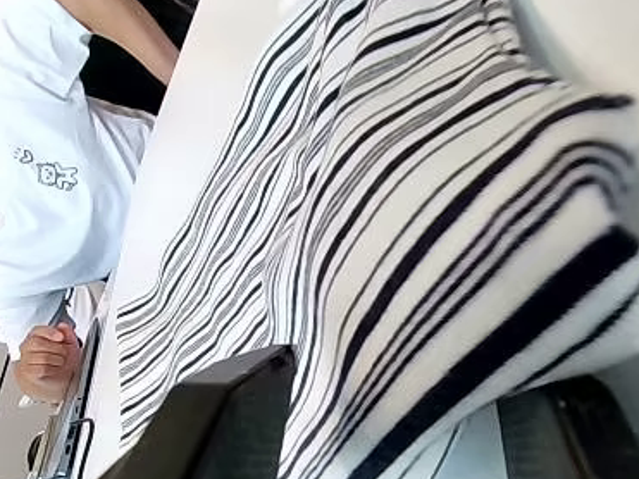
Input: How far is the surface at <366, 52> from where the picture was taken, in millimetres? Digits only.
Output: 165
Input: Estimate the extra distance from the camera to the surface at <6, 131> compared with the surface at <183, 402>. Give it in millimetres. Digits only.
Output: 978
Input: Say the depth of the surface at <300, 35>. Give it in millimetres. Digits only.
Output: 263
